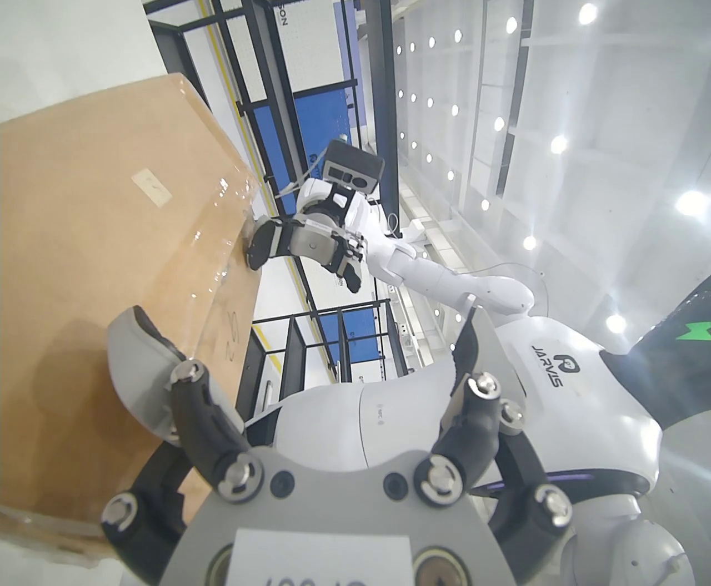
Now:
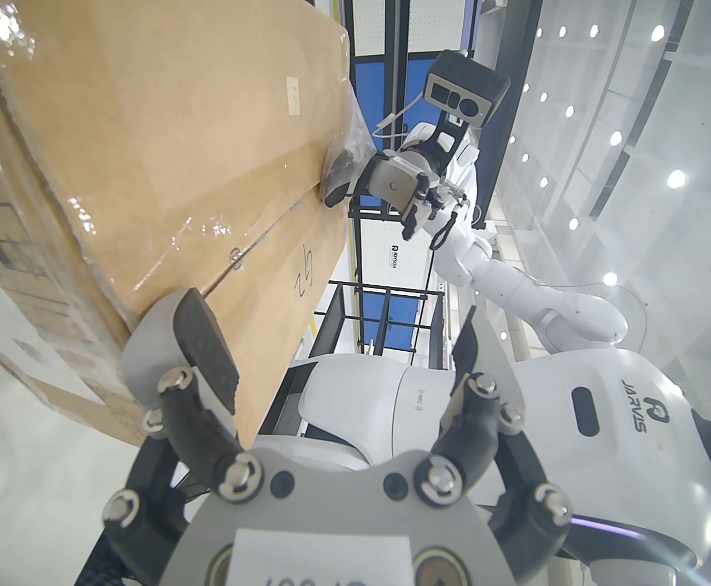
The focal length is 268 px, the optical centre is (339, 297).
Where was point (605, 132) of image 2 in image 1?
[489, 120]
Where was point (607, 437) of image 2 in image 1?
[534, 400]
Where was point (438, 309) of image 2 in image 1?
[388, 314]
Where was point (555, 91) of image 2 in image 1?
[438, 96]
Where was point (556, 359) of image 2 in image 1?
hidden
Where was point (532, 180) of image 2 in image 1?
[440, 176]
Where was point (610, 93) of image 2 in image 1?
[484, 86]
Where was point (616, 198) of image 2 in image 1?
[513, 174]
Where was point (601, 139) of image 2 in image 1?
[487, 127]
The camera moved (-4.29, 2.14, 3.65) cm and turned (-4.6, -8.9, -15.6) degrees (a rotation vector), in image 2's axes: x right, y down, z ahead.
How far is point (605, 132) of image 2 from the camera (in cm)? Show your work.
Same point in image 1: (489, 120)
Lens distortion: too large to triangulate
Depth by eye ≈ 376.7 cm
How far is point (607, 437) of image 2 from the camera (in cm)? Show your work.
Same point in image 1: (534, 400)
Lens distortion: too large to triangulate
Depth by eye ≈ 29.3 cm
